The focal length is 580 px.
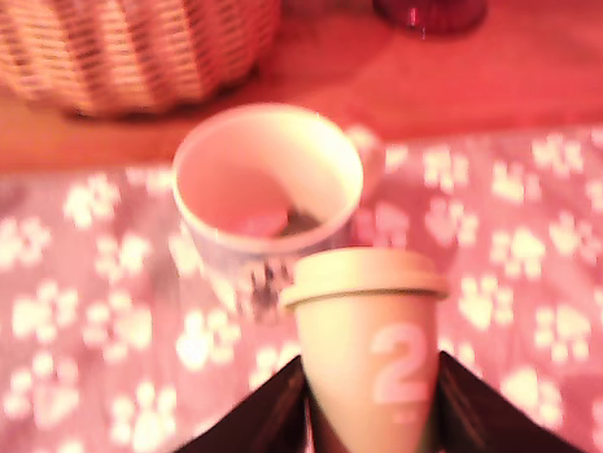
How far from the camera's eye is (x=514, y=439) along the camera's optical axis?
0.279 feet

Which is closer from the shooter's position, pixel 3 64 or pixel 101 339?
pixel 101 339

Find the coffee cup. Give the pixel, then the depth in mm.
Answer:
(267, 191), 318 mm

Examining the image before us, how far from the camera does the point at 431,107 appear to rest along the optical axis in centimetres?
40.3

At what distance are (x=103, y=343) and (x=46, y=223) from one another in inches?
3.29

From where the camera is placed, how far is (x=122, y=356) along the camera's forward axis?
29.1cm

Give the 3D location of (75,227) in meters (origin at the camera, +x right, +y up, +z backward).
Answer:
(-0.123, -0.001, -0.334)

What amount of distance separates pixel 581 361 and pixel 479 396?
0.718 feet

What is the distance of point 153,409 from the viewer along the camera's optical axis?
275 millimetres

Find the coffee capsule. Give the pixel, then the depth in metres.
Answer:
[368,360], 0.106 metres

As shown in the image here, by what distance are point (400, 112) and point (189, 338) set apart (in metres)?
0.209

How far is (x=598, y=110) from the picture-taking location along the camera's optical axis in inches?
15.76

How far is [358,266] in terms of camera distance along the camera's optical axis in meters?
0.107

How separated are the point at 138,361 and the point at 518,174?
0.246 metres

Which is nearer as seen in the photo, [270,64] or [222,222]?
[222,222]

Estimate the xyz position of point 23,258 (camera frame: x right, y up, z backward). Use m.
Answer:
(-0.146, -0.017, -0.324)

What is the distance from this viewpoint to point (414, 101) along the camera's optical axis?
40.6cm

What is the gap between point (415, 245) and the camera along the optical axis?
0.328 metres

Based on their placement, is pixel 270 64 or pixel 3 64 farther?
pixel 270 64
